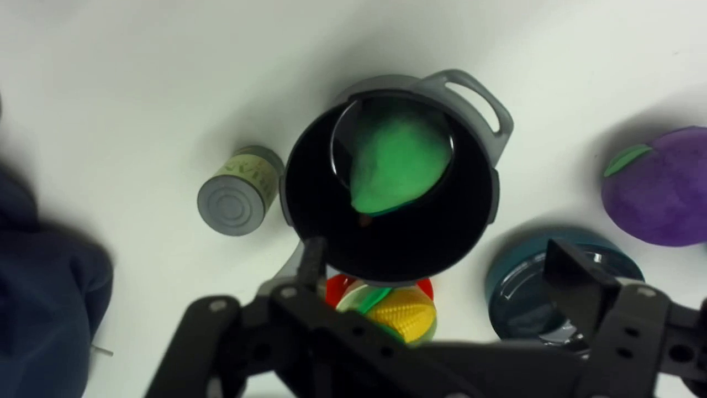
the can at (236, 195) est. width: 4.1 centimeters
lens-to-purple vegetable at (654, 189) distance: 24.3 centimeters
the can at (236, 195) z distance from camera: 25.0 centimeters
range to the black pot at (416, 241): 26.9 centimeters
